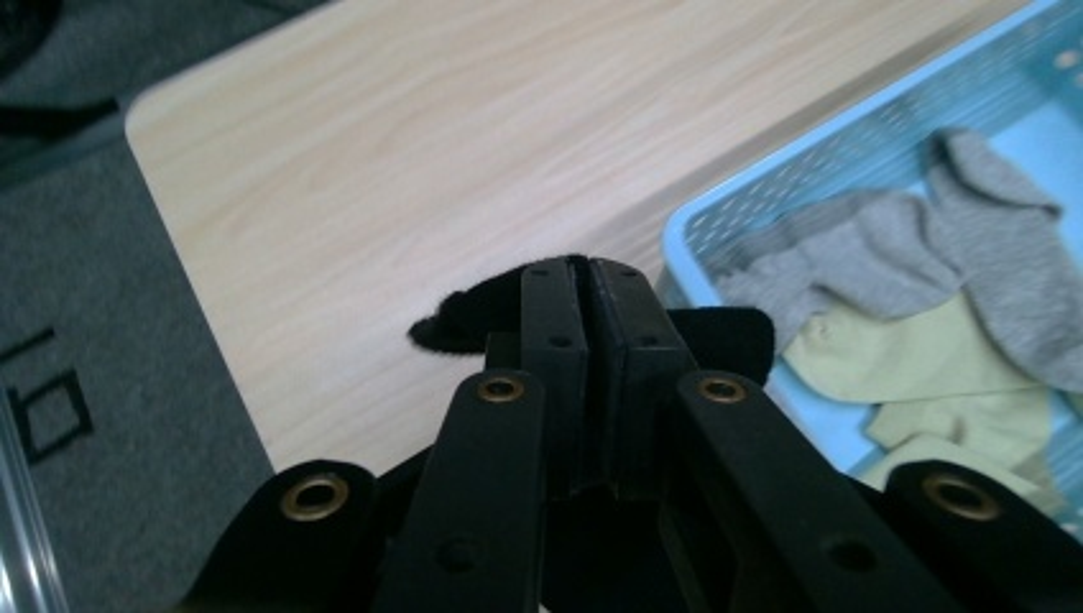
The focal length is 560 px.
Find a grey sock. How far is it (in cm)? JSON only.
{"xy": [1025, 279], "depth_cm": 27.9}
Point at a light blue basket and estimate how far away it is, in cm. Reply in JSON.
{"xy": [1002, 85], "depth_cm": 32.5}
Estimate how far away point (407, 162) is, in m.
0.326
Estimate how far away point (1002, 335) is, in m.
0.276
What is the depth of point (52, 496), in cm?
89.2
